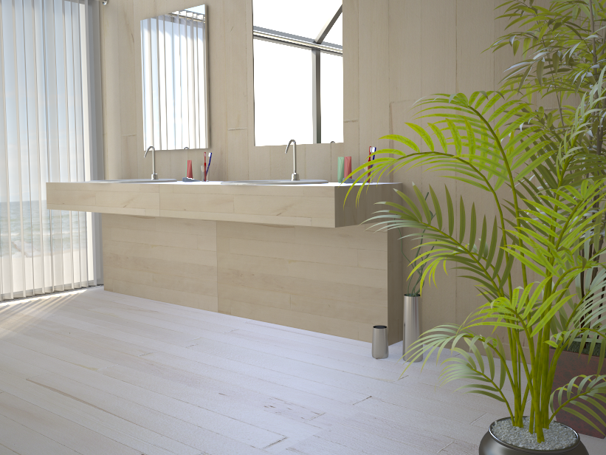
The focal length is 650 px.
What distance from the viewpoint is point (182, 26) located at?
13.5 feet

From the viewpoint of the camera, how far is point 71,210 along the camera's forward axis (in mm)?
4149

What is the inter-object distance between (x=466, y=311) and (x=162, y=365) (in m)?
1.38

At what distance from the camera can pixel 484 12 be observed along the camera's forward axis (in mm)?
2803

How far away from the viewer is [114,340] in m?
3.32

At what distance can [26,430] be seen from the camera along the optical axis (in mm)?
2206

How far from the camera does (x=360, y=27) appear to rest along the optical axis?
128 inches

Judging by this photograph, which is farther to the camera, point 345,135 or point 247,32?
point 247,32

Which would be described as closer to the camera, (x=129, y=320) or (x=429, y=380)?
(x=429, y=380)

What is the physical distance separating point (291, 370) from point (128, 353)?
0.82 meters

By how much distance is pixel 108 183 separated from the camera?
386 cm

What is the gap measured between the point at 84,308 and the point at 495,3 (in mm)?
2952

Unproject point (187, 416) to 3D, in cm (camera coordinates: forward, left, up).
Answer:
(230, 40, -65)

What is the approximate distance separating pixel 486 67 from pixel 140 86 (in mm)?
2542

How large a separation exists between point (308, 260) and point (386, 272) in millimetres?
484

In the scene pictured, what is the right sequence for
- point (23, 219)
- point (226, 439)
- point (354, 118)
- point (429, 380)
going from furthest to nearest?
point (23, 219) > point (354, 118) > point (429, 380) > point (226, 439)

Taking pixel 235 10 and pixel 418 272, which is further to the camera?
pixel 235 10

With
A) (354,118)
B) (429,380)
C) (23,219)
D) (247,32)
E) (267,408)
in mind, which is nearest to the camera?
(267,408)

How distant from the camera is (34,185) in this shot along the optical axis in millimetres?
4381

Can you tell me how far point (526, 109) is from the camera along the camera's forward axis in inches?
80.2

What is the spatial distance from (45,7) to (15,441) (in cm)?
322

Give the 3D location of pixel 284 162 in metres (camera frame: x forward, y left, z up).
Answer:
(3.65, 0.10, 0.36)

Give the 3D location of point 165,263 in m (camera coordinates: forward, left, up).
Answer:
(4.21, 0.87, -0.23)
